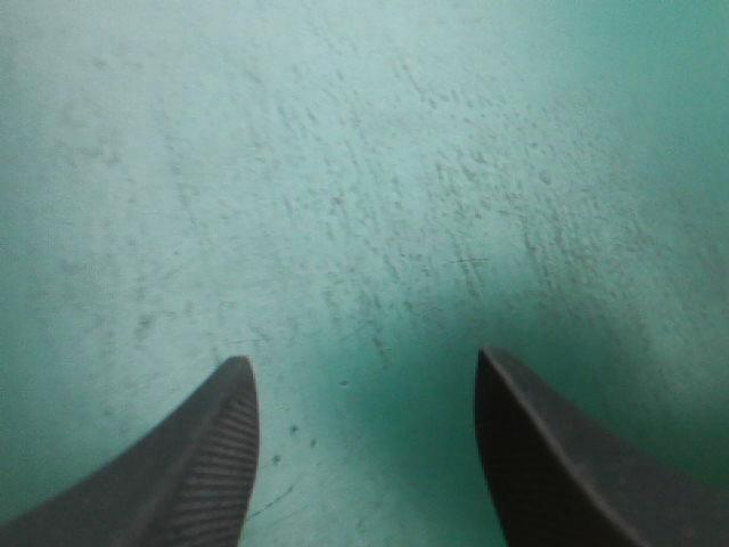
Question: Depth of point [457, 39] from the viewer?
Answer: 15.3 in

Question: Out of point [131, 487] and point [600, 343], which is closer in?
Answer: Point [131, 487]

Question: Which has the larger distance to the camera, point [720, 87] or point [347, 229]?
Answer: Point [720, 87]

Question: What distance is point [423, 305] from the camera at?
Answer: 11.7 in

